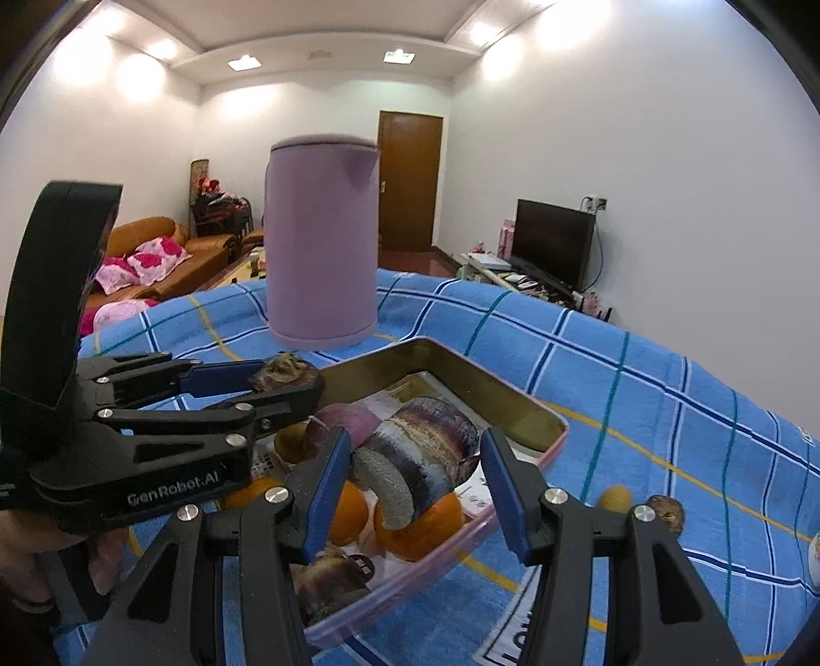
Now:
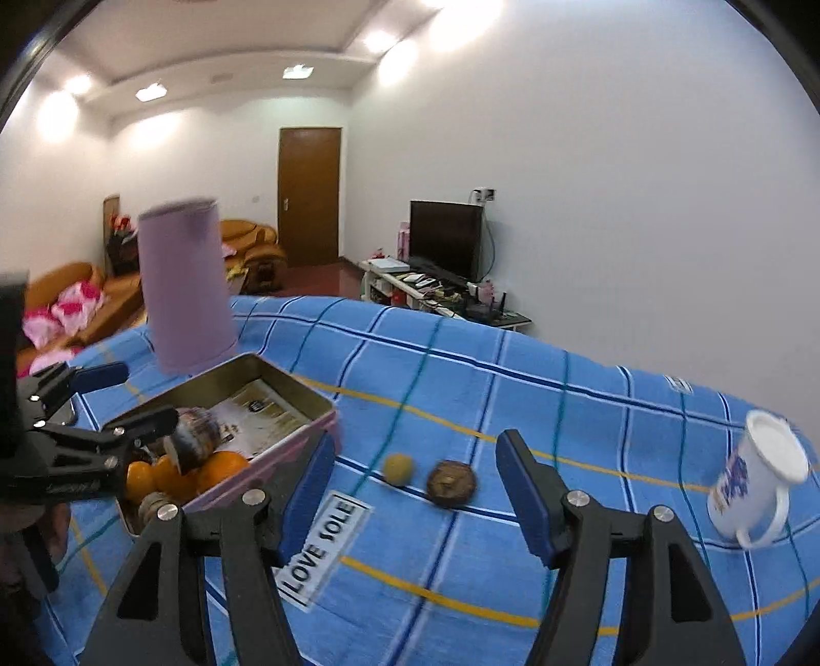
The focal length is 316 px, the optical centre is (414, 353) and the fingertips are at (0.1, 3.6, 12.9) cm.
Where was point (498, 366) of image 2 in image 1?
[684, 395]
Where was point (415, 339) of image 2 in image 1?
[606, 352]
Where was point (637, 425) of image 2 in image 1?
[778, 471]
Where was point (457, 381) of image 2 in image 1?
[648, 406]
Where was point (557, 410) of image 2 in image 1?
[727, 448]
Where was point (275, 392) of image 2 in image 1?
[450, 390]
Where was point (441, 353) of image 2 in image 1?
[632, 372]
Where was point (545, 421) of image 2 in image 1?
[718, 458]
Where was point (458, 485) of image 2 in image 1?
[675, 524]
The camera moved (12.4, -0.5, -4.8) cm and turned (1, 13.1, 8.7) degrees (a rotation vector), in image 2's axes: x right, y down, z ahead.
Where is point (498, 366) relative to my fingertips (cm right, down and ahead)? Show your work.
In image 1: (684, 395)
Lens distortion: too large to triangulate
Depth ~ 32.7 cm
Right of the camera ~ 9.0 cm
Down from the camera ~ 1.4 cm
Offset = (right, down, depth) - fingertips = (9.0, 1.4, 32.7) - (0.1, 3.6, 12.9) = (8.9, -2.2, 19.8) cm
Between the fingers? no
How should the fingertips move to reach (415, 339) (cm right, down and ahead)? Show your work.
In image 1: (606, 352)
Lens distortion: too large to triangulate
Depth ~ 36.3 cm
Right of the camera = (x - centre x) * depth / focal length = (415 - 414) * 36.3 / 316 = 0.1 cm
Down from the camera = (y - centre y) * depth / focal length = (339 - 353) * 36.3 / 316 = -1.6 cm
Offset = (right, down, depth) - fingertips = (0.1, -1.6, 36.3) - (0.1, 3.6, 12.9) = (0.0, -5.2, 23.4) cm
Between the fingers? no
